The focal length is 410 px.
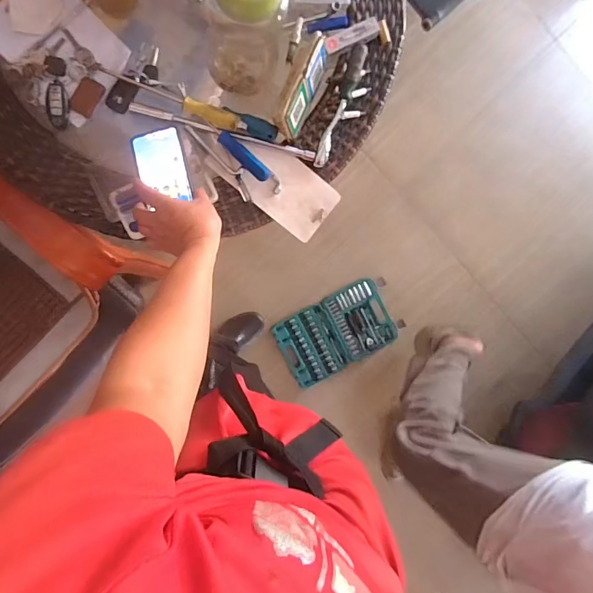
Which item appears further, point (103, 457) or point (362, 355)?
point (362, 355)

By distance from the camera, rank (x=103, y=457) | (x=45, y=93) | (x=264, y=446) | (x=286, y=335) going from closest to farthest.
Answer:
(x=103, y=457) → (x=264, y=446) → (x=45, y=93) → (x=286, y=335)

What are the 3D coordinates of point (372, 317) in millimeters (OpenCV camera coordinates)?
(272, 70, 1546)

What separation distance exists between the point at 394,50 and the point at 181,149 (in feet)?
1.361

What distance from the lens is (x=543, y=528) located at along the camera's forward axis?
696 millimetres

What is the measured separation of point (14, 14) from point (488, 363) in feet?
6.018

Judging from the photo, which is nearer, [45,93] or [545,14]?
[45,93]

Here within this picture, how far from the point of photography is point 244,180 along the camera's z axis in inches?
26.42

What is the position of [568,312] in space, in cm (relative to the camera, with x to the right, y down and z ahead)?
(106.4, 5.3, 170.7)

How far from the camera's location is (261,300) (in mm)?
1542

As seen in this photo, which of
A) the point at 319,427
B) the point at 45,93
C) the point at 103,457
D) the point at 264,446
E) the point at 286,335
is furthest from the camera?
the point at 286,335

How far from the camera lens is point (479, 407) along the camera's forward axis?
1752 millimetres

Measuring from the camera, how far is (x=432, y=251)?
5.149ft

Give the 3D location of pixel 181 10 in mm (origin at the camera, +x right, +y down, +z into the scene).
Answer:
(-217, -538, 714)

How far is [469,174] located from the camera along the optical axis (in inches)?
66.02

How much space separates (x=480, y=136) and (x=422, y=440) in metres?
1.216

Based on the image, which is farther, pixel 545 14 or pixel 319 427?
pixel 545 14

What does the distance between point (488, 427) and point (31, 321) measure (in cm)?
166.1

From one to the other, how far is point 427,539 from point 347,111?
1619 mm

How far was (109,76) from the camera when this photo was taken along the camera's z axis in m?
0.620

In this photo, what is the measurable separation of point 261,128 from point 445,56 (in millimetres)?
1234

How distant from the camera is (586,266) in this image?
1763mm

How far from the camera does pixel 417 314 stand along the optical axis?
1594 millimetres
